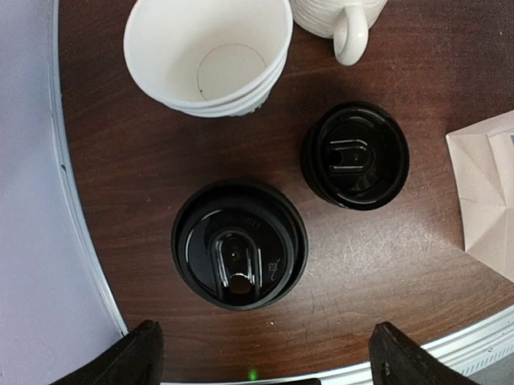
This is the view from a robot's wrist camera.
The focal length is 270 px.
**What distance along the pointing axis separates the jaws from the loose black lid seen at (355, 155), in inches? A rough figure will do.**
That'd be 6 in.

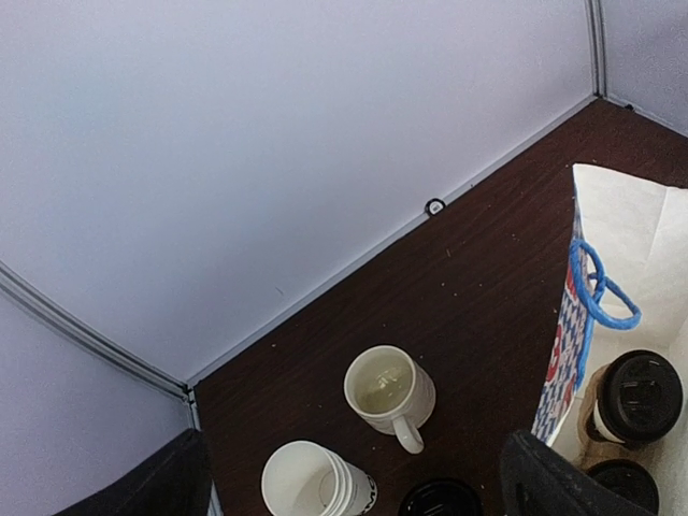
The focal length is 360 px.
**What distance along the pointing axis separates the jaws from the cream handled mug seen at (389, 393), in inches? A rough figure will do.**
That'd be 12 in.

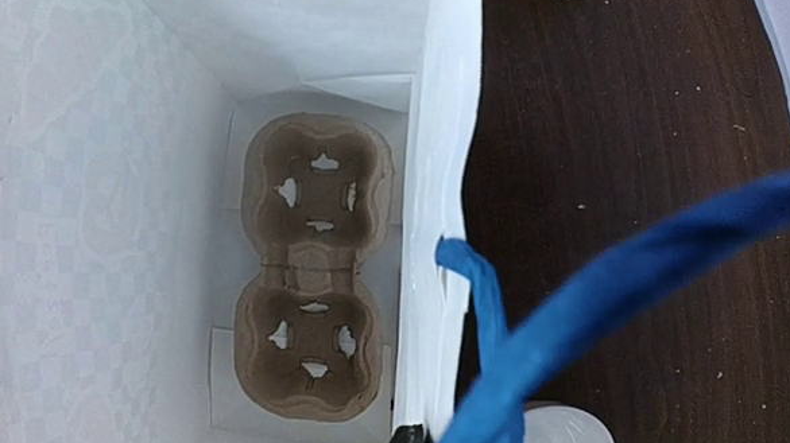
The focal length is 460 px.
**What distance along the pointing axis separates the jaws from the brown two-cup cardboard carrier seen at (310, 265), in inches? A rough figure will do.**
That'd be 8 in.

